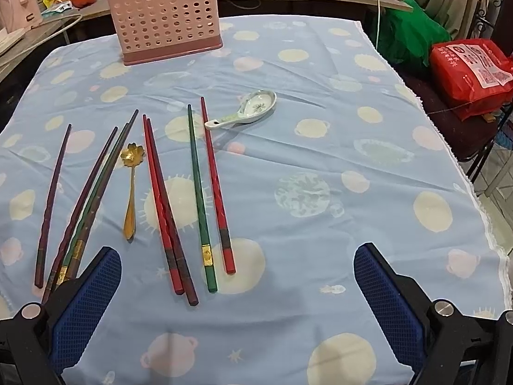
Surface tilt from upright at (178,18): 1°
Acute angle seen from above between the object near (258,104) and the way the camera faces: 42°
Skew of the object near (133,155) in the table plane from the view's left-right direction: 81°
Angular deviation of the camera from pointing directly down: 37°
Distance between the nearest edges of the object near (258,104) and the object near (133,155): 0.077 meters
